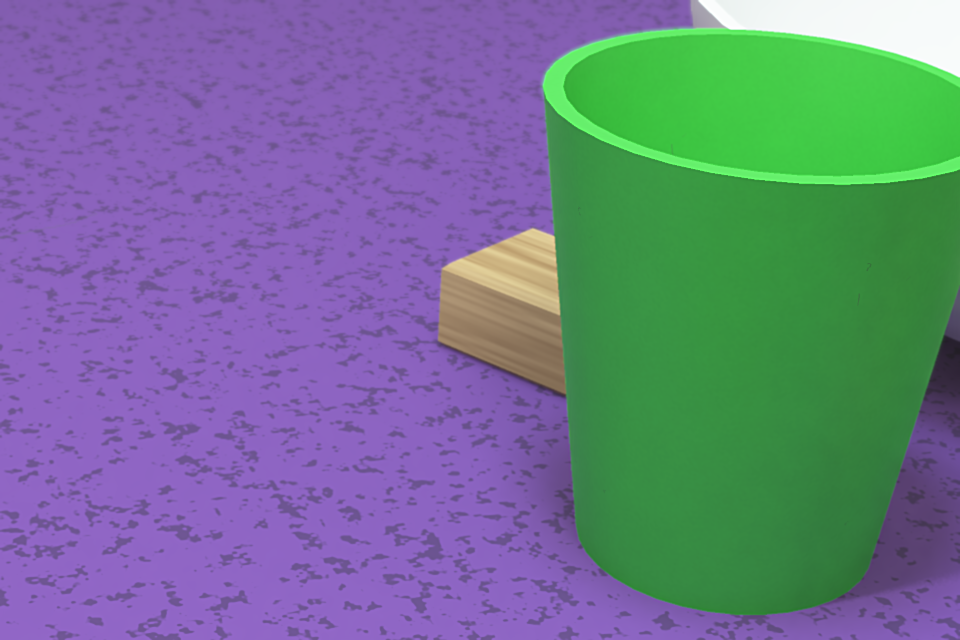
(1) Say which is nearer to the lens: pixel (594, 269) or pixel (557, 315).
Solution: pixel (594, 269)
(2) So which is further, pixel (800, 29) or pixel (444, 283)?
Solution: pixel (800, 29)
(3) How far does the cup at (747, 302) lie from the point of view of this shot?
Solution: around 30.0 cm
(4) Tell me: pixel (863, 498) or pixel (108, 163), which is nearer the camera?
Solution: pixel (863, 498)
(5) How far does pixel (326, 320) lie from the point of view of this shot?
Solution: around 41.9 cm
